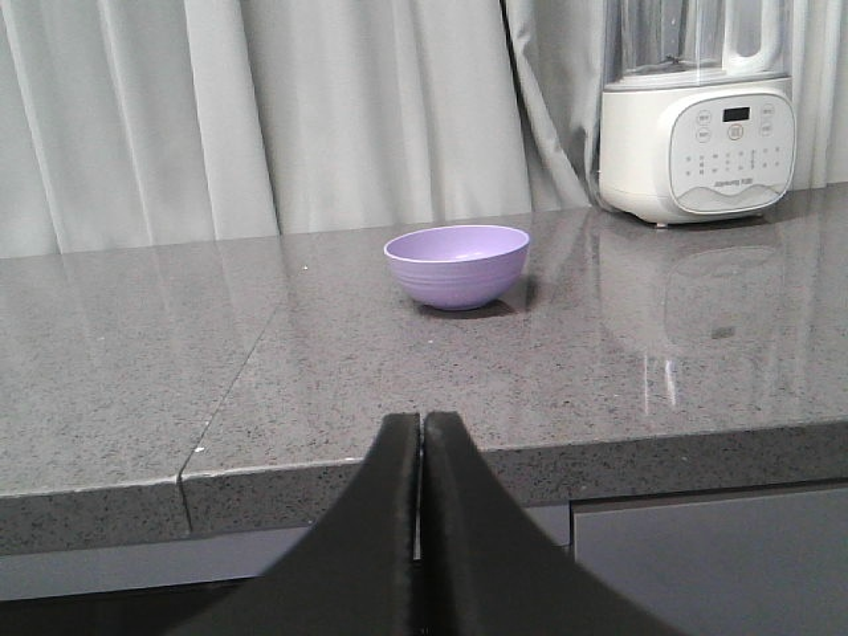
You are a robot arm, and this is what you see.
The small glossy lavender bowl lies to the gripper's right.
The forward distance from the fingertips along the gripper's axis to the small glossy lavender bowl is 42.2 centimetres.
